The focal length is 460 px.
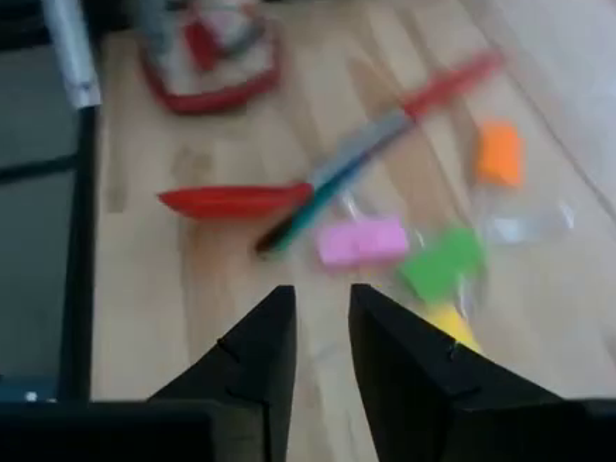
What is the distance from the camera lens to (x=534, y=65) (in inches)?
16.78

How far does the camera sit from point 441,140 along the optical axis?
38.1cm

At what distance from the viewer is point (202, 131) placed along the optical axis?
392mm

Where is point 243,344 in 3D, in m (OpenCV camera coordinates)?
(-0.011, 0.018, 0.074)

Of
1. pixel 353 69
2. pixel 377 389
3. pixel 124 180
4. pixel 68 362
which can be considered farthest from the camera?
pixel 353 69

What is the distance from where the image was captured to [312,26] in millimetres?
466

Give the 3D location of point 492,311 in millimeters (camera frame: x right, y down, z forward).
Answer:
(120, 53, 302)

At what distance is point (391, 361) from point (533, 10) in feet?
1.664

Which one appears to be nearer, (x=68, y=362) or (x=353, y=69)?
(x=68, y=362)

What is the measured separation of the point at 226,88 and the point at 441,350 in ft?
1.166

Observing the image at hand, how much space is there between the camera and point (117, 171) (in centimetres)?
37.2

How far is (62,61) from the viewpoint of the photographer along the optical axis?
17.02 inches

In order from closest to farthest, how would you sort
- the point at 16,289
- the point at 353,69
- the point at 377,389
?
the point at 377,389, the point at 16,289, the point at 353,69

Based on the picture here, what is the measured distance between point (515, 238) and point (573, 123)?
13.3 centimetres

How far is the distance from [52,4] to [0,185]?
16.7cm

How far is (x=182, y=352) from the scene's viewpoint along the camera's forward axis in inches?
11.49

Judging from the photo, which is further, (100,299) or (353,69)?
(353,69)

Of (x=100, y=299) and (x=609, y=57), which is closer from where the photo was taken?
(x=100, y=299)

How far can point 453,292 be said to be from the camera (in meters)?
0.308

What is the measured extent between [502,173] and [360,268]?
0.446 feet

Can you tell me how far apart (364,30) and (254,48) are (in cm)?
13.7

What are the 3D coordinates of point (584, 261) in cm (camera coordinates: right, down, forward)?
(18.9, 2.1, 32.1)

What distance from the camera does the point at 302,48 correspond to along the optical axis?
0.448 metres
